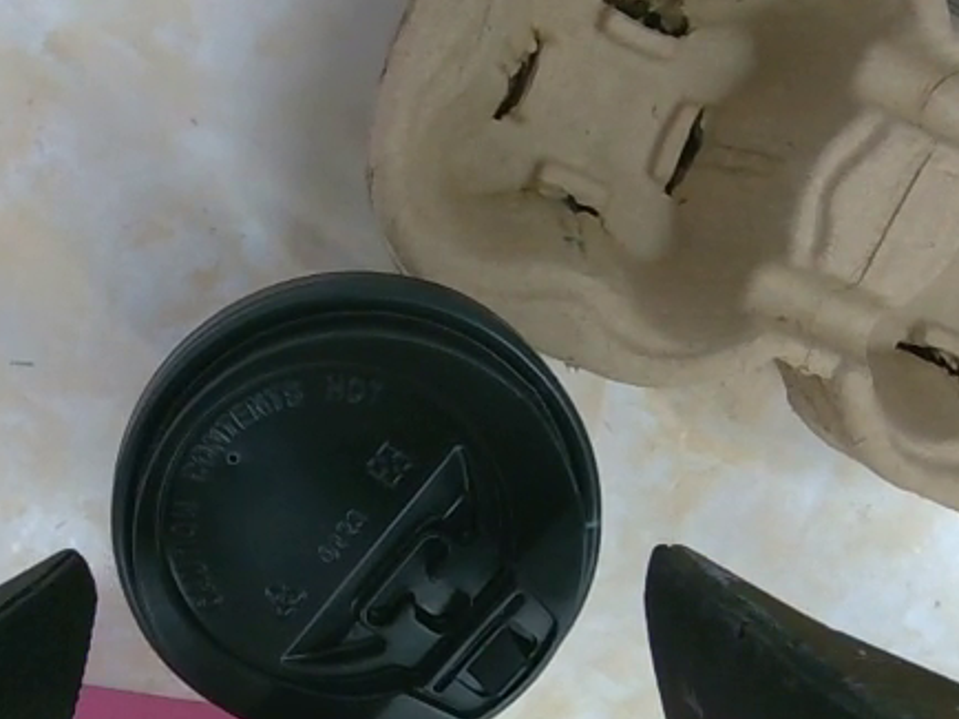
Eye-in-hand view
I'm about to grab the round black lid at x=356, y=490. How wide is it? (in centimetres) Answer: Roughly 8.5cm.
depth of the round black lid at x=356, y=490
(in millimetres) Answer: Depth: 165mm.
